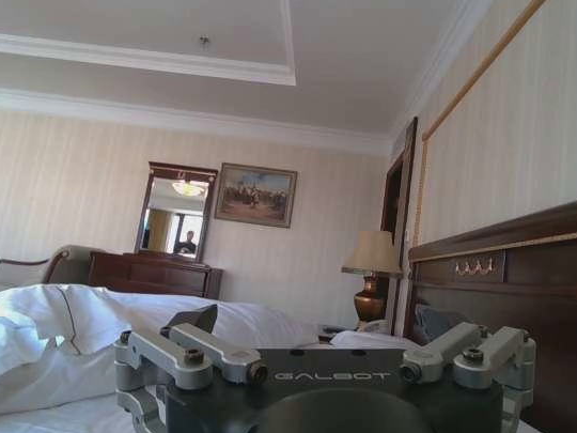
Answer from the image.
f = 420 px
Can you tell how far the point at x=258, y=144 is from the camera? Give it in centimetres. No need to be exact. Leave out the unit. 446
Find the depth of the point at x=268, y=47. Give it in centimetres. No need to be exact. Leave out the unit. 321
Okay, the bed @ x=45, y=428 versus the point at x=328, y=310: which one's closer to the camera? bed @ x=45, y=428
